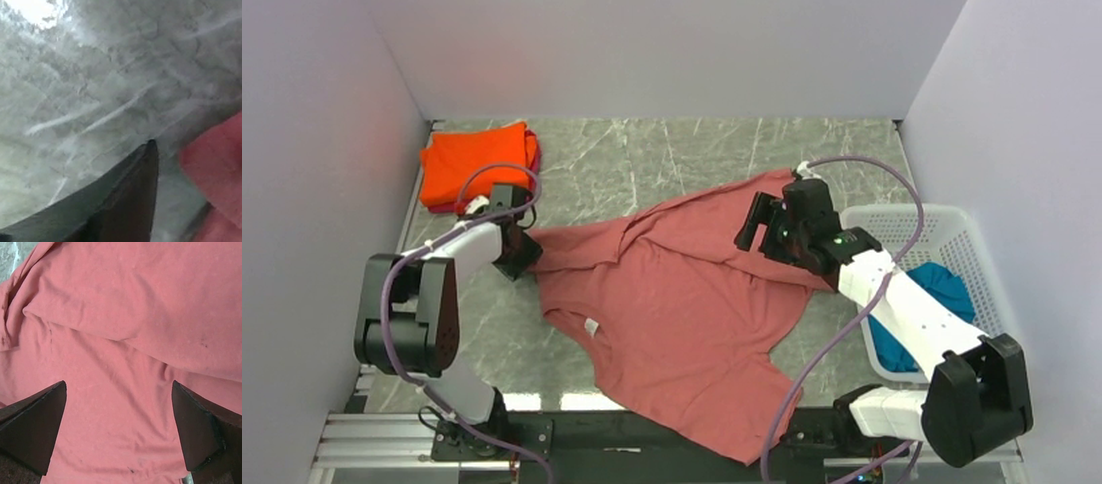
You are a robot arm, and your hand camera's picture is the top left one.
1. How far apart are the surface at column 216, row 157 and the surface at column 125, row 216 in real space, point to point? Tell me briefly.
Approximately 53 mm.
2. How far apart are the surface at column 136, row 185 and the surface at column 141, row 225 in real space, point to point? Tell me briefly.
Approximately 14 mm.
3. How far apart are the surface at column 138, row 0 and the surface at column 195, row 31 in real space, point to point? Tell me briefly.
Approximately 18 mm.
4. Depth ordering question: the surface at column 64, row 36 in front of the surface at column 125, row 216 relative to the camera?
No.
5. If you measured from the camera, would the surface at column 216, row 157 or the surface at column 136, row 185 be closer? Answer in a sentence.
That would be the surface at column 136, row 185.
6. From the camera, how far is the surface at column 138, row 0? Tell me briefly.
Close to 132 mm.
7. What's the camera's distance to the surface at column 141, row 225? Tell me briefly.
Roughly 124 mm.
